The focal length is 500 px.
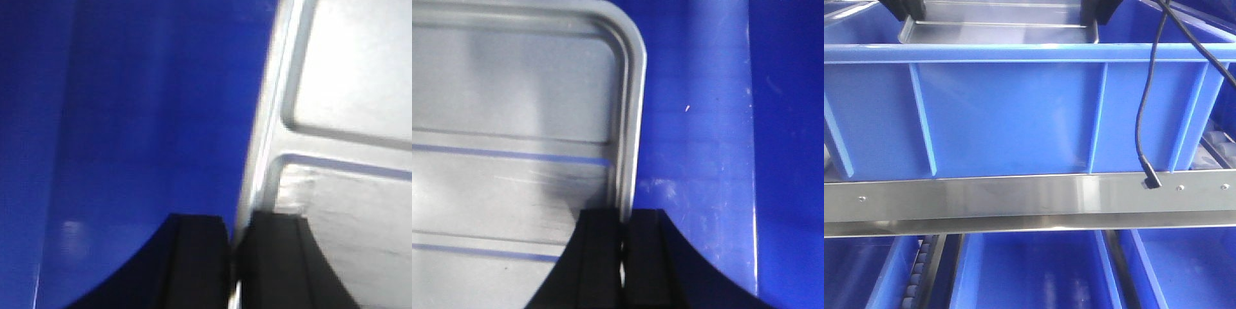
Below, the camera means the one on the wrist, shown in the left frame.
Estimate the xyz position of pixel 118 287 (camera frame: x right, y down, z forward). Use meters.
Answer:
(-0.014, 0.022, 0.084)

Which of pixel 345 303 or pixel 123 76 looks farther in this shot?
pixel 123 76

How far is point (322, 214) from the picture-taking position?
125 millimetres

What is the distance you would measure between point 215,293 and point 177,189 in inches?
7.71

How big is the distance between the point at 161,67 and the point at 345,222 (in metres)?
0.18

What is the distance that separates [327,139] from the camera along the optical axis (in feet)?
0.40

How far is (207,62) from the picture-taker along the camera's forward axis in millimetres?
277

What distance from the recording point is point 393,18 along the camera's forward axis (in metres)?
0.12

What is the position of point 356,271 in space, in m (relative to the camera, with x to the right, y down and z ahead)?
(0.039, 0.031, 0.131)

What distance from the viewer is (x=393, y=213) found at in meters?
0.13

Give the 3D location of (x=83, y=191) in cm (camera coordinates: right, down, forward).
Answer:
(-6.7, 2.0, 28.0)

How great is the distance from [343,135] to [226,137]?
15.7 centimetres

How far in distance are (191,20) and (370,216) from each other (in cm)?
18.3

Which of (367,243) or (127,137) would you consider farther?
(127,137)

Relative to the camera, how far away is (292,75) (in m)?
0.12

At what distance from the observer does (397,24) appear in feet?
0.38

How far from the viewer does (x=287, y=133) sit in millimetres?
119

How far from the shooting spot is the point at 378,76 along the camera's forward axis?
119 millimetres

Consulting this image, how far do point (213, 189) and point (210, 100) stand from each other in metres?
0.05

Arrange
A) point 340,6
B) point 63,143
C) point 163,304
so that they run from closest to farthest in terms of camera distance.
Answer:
point 163,304 < point 340,6 < point 63,143

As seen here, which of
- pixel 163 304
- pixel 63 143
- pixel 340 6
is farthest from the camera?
pixel 63 143

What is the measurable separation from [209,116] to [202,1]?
64mm

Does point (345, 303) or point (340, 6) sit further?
point (340, 6)
